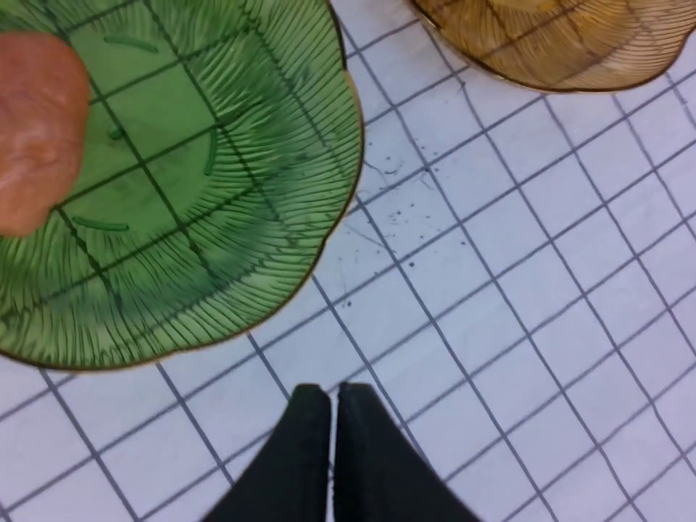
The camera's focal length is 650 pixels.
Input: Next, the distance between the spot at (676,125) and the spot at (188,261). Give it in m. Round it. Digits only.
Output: 0.34
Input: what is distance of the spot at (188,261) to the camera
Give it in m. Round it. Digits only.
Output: 0.34
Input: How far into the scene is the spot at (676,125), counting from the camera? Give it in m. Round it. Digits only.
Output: 0.46
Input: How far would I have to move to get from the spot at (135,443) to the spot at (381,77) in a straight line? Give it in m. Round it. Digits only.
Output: 0.25
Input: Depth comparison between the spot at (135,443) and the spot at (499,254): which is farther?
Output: spot at (499,254)
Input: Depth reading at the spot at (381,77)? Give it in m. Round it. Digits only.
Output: 0.40
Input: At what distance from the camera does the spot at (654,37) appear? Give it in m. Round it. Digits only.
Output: 0.44
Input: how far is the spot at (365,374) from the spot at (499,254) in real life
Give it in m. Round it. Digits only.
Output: 0.11
